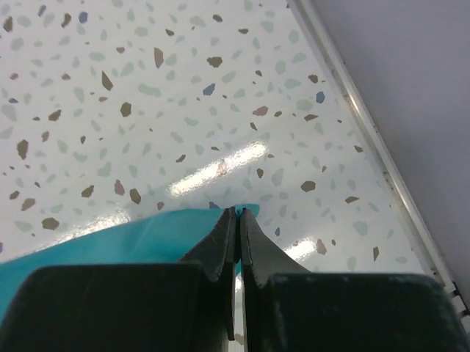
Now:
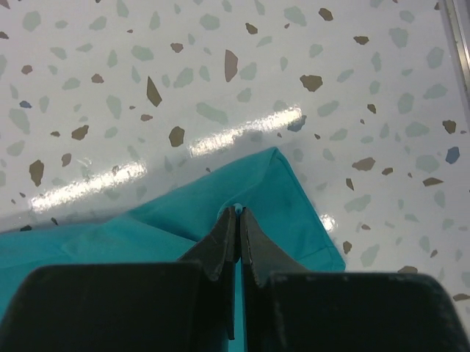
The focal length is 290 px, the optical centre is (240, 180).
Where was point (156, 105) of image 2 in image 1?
[109, 89]
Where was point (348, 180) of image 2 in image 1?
[251, 123]
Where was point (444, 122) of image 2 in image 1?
[309, 76]
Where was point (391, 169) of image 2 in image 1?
[280, 112]
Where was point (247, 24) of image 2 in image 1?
[166, 30]
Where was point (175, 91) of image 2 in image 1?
[122, 78]
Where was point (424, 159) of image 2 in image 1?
[301, 102]
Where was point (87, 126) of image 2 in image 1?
[59, 110]
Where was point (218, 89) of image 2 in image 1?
[152, 73]
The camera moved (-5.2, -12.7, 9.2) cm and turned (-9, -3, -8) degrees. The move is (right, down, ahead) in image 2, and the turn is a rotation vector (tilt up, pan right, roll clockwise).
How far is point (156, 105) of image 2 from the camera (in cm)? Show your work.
In image 1: (109, 89)
Lens distortion: small
Corrected for the turn = (109, 89) rotated by (9, 3, 8) degrees = (136, 21)
Shift in y = 21 - 105 = -84 px
Pixels from centre = 21 - 180 = -159 px
Depth = (focal length * move down - pixels from centre * move ahead) / shift = (290 * (-12.7) - (-159) * 9.2) / (-84) = (-3683 - (-1462.8)) / (-84) = -2220.2 / (-84) = 26.4 cm
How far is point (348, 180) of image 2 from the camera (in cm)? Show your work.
In image 1: (251, 123)
Lens distortion: small
Corrected for the turn = (251, 123) rotated by (9, 3, 8) degrees = (279, 77)
Shift in y = 77 - 180 = -103 px
Pixels from centre = 77 - 180 = -103 px
Depth = (focal length * move down - pixels from centre * move ahead) / shift = (290 * (-12.7) - (-103) * 9.2) / (-103) = (-3683 - (-947.6)) / (-103) = -2735.4 / (-103) = 26.6 cm
